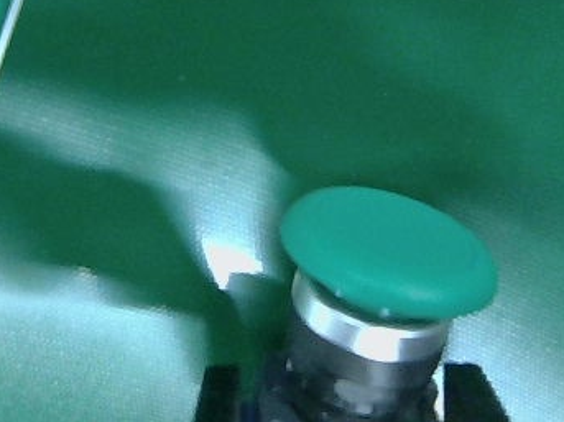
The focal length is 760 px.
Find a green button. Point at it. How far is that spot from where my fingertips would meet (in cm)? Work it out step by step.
Where the fingertips would meet: pixel (340, 409), depth ≈ 16.0 cm
Green button: pixel (392, 256), depth ≈ 13.0 cm
Forward = object depth − fingertip depth = 13.0 − 16.0 = -3.0 cm
Right of the fingertips ≈ 0.6 cm
Down from the fingertips ≈ -3.7 cm
Total distance = √(forward² + right² + down²) = √((-3.0)² + 0.6² + (-3.7)²) = 4.8 cm
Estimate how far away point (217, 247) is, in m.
0.146
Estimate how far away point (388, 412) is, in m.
0.129
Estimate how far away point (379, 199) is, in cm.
14.2
